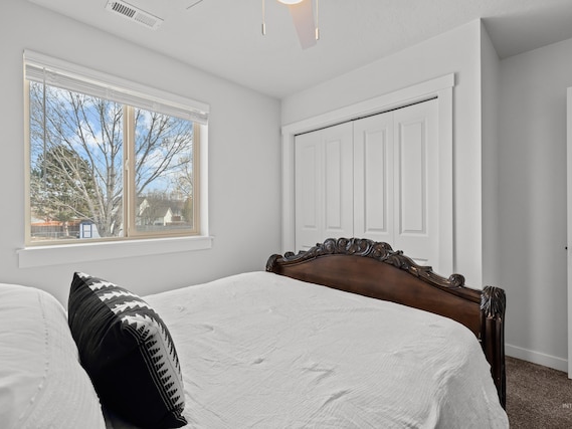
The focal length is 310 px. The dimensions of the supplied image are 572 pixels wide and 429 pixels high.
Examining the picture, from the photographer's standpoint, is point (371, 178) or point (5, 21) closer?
point (5, 21)

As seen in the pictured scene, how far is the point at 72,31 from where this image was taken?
2173 mm

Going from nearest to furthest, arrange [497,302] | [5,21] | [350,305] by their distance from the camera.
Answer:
[497,302] → [350,305] → [5,21]

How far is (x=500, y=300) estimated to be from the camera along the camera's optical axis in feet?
4.43

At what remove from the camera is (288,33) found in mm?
2323

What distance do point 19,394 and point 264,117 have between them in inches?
129

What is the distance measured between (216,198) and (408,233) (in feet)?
5.81

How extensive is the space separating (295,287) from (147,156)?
1.76 m

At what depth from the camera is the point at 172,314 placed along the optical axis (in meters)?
1.51

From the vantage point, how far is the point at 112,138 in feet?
8.35

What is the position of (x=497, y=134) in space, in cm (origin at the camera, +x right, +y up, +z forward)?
(176, 67, 257)

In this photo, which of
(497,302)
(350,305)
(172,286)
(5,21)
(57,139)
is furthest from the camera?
(172,286)

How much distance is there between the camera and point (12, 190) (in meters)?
1.97

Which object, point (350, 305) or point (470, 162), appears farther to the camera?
point (470, 162)

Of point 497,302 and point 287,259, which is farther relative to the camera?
point 287,259

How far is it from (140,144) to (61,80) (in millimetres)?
680

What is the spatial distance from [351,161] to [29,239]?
2581 mm

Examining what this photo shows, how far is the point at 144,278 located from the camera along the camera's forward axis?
2.53m

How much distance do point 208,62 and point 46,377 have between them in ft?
9.03

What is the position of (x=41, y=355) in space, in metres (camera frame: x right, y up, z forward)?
(-0.47, -0.27, 0.61)

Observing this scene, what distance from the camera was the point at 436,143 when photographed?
2.38m

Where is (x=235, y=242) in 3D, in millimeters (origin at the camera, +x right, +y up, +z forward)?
(-506, -286, 3178)

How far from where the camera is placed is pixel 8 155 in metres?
1.96
